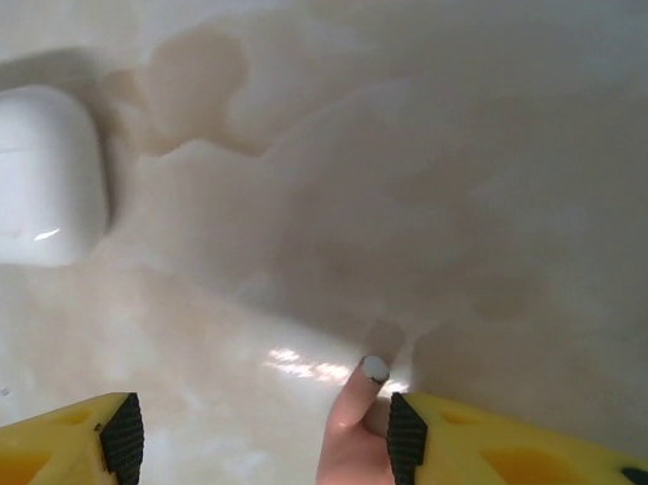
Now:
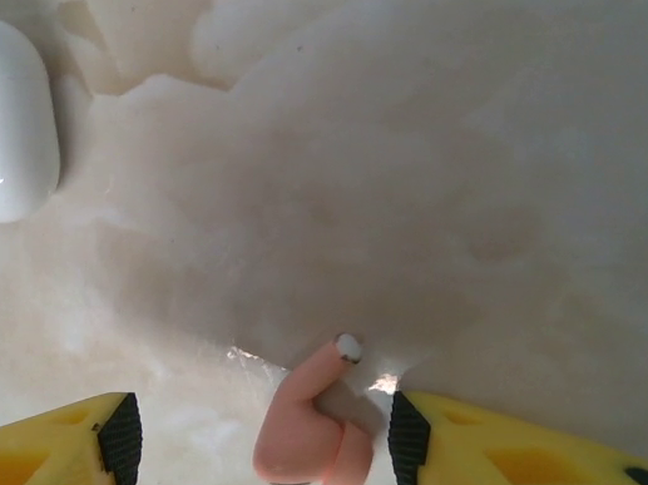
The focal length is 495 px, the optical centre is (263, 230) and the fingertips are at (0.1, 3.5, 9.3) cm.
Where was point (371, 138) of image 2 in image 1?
[386, 204]
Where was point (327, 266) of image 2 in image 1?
[347, 315]
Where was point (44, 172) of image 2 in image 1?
[93, 222]
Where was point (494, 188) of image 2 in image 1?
[498, 254]
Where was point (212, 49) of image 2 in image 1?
[244, 120]
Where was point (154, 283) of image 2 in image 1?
[192, 322]
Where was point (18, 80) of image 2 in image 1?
[73, 145]
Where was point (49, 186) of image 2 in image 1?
[98, 234]
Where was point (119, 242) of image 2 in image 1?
[160, 284]
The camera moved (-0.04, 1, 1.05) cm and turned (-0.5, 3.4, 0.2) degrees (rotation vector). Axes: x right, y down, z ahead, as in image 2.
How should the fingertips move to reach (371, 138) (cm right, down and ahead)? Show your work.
Same point in image 1: (386, 204)
Lens distortion: small
Corrected for the turn = (386, 204) rotated by (0.5, -3.4, -0.2) degrees = (355, 200)
Disparity in y = 200 - 138 = 62 px
Pixels from centre = 200 - 230 = -30 px
Depth = (focal length * move down - pixels from centre * move ahead) / disparity = (495 * 1 - (-30) * 1.05) / 62 = (495 - (-31.5)) / 62 = 526.5 / 62 = 8.5 cm
Right of the camera = (x - centre x) * depth / focal length = (371 - 263) * 8.5 / 495 = 1.9 cm
Down from the camera = (y - centre y) * depth / focal length = (138 - 230) * 8.5 / 495 = -1.6 cm
From the fingertips = (right, down, depth) - fingertips = (1.9, -1.6, 8.5) - (0.1, 3.5, 9.3) = (1.8, -5.1, -0.8) cm
Between the fingers? no
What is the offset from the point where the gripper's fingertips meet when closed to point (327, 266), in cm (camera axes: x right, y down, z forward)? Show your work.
Same point in image 1: (347, 315)
Lens distortion: small
Corrected for the turn = (347, 315) rotated by (0.5, -3.4, -0.2) degrees = (317, 310)
Disparity in y = 310 - 266 = 44 px
Pixels from centre = 310 - 230 = 80 px
Depth = (focal length * move down - pixels from centre * move ahead) / disparity = (495 * 1 - 80 * 1.05) / 44 = (495 - 84) / 44 = 411 / 44 = 9.3 cm
Right of the camera = (x - centre x) * depth / focal length = (327 - 263) * 9.3 / 495 = 1.2 cm
Down from the camera = (y - centre y) * depth / focal length = (266 - 230) * 9.3 / 495 = 0.7 cm
From the fingertips = (right, down, depth) - fingertips = (1.2, 0.7, 9.3) - (0.1, 3.5, 9.3) = (1.1, -2.8, 0.0) cm
Between the fingers? no
